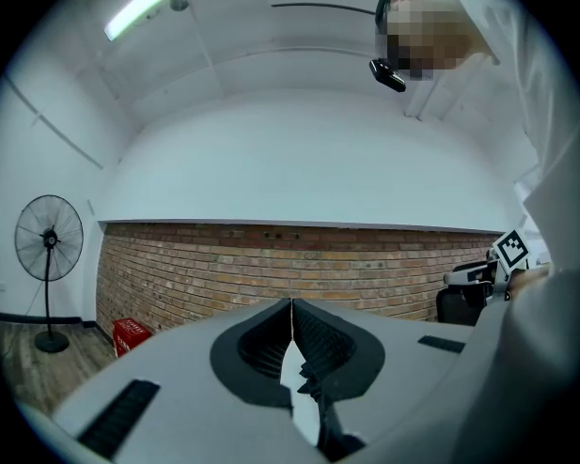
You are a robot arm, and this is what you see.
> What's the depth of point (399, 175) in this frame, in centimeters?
Approximately 80.2 centimeters.
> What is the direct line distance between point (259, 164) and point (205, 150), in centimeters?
About 53.2 centimeters.
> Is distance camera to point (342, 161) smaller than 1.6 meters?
Yes
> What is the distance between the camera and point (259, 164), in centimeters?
Point (259, 164) sits about 85.9 centimeters away.
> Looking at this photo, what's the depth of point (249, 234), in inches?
Roughly 34.5 inches.
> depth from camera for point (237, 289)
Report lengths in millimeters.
780 millimeters.
